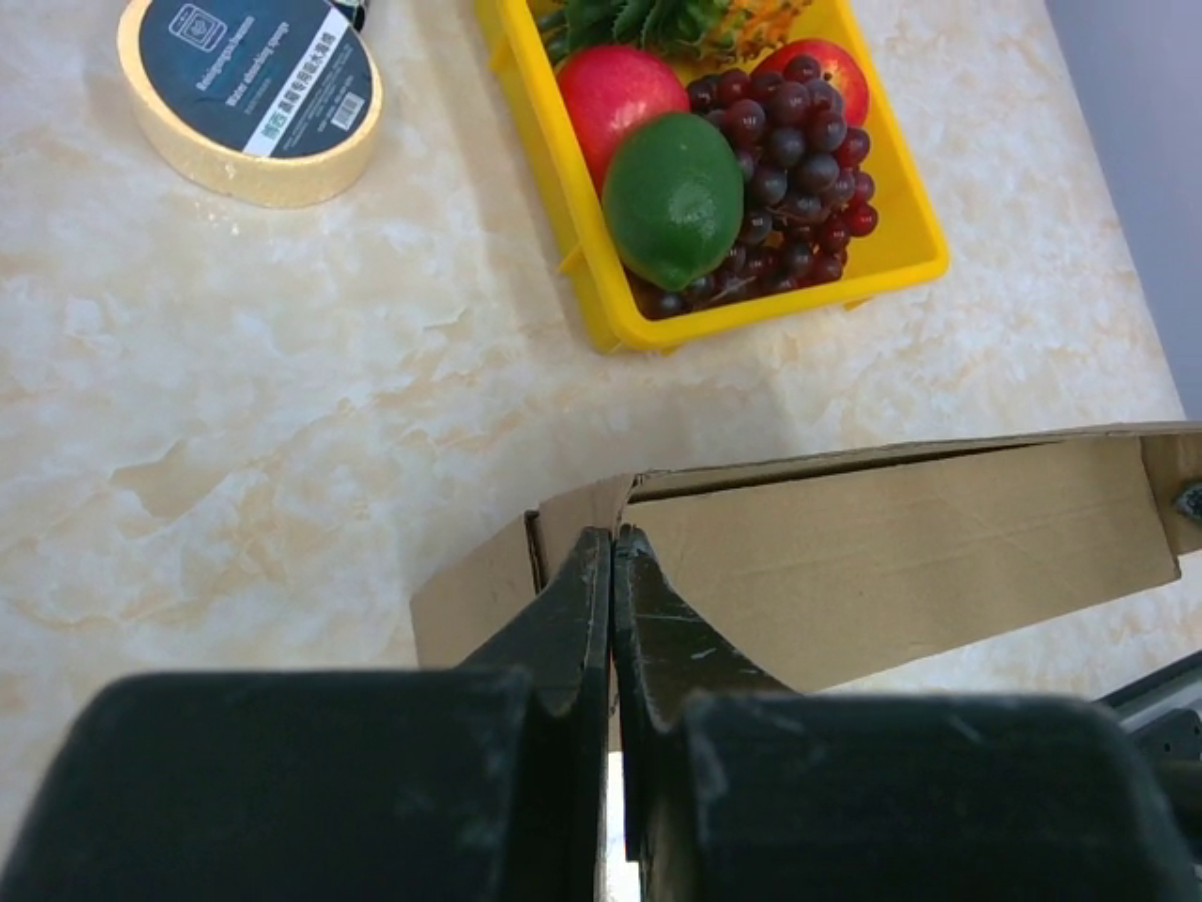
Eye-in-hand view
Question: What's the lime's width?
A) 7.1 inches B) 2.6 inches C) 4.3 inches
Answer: B)

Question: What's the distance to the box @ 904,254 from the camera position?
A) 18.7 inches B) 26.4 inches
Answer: A)

